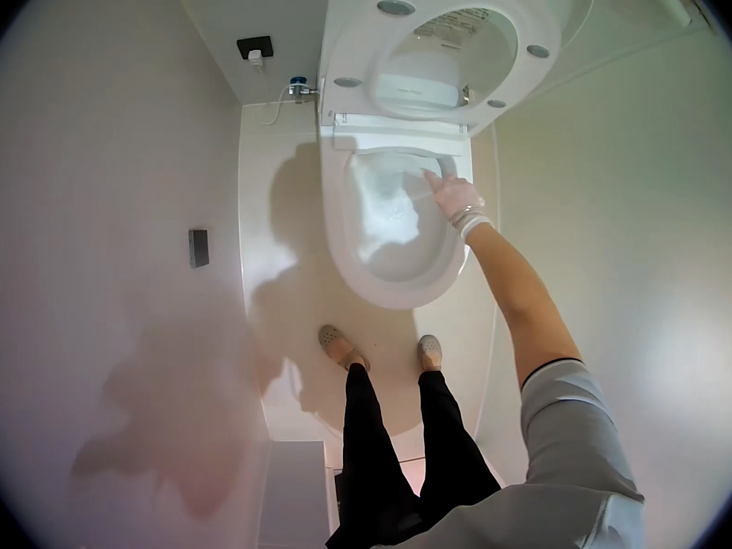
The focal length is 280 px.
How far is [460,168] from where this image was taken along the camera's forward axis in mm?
634

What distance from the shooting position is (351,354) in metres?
1.04

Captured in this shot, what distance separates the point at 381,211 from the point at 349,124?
1.014 feet

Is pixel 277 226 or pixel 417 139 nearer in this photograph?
pixel 417 139

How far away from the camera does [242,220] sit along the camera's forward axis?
0.95m

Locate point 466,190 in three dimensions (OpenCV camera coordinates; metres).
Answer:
(0.188, -0.155, 0.485)

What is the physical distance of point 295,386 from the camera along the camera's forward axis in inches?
42.72

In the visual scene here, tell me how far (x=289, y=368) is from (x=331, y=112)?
0.94 meters

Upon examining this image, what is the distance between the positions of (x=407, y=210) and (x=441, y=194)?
12.27 inches

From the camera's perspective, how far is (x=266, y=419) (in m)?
1.11

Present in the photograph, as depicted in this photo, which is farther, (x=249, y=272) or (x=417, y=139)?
(x=249, y=272)

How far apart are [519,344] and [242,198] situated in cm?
97.2

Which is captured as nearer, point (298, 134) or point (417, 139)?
point (417, 139)

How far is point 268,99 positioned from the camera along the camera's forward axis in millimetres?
865

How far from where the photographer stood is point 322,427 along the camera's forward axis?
1141 millimetres

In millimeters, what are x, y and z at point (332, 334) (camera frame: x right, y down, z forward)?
(-128, 228, 1048)

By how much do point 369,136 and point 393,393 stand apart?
1.04m

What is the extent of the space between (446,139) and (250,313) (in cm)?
88.0

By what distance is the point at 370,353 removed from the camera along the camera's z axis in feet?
3.65

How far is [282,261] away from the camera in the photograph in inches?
39.11

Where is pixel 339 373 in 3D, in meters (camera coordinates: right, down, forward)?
(-0.105, 0.398, 1.078)
